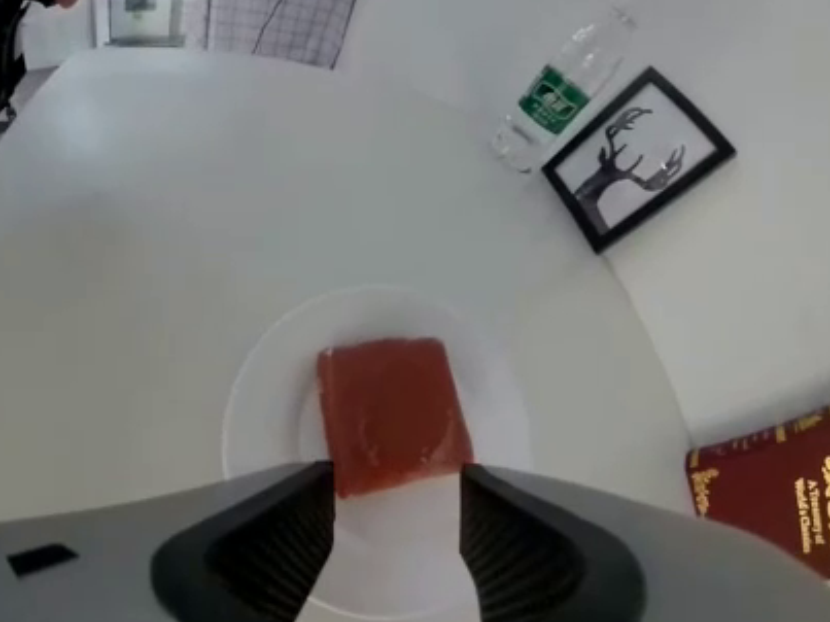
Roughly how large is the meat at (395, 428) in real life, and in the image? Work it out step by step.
Actual size ≈ 6.0 cm
Opposite edges: (379, 341), (406, 483)
Size in the image = √((406 - 379)² + (483 - 341)²) = 145 px
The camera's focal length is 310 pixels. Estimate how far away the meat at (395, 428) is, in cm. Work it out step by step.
Distance = focal length × actual size / size in the image = 310 × 6.0 / 145 = 12.8 cm
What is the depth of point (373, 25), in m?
0.861
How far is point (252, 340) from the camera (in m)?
0.136
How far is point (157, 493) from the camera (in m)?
0.092
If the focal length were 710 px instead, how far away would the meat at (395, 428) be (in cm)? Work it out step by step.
Distance = focal length × actual size / size in the image = 710 × 6.0 / 145 = 29.4 cm
